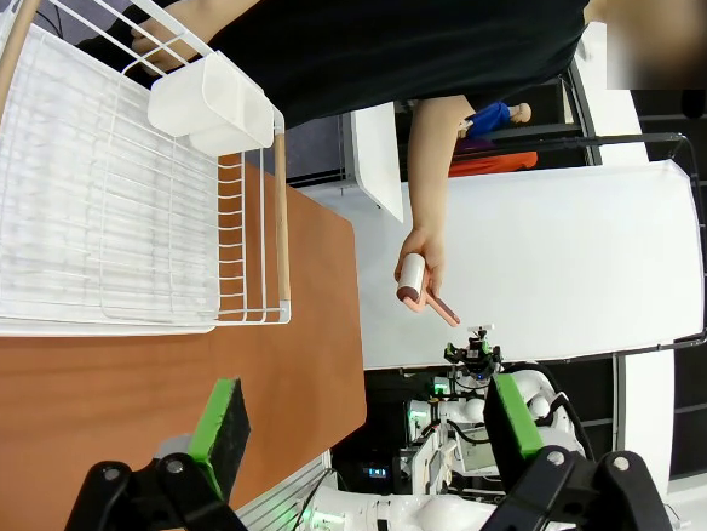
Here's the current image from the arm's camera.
Query: What's the as-the-crow-flies distance from the spot at pixel (634, 378) to the table @ (132, 390)? A rough figure will do. Spell it out.
Result: three hundred seventy-eight centimetres
Query: How long would a straight line from the spot at pixel (349, 381) to the spot at pixel (141, 213) be? A rough figure will do. Spell it out.
Result: seventy-six centimetres
Query: What depth does the camera see the spot at pixel (634, 378) at? A rough figure will do. Spell it out.
Result: three hundred seven centimetres
Query: Where along the depth axis is the spot at pixel (574, 106), counting from the camera? A rough figure will do. Spell it out.
Result: three hundred forty-five centimetres
Query: Which is farther away in this picture, the spot at pixel (349, 381) or the table @ (132, 390)?
Result: the spot at pixel (349, 381)
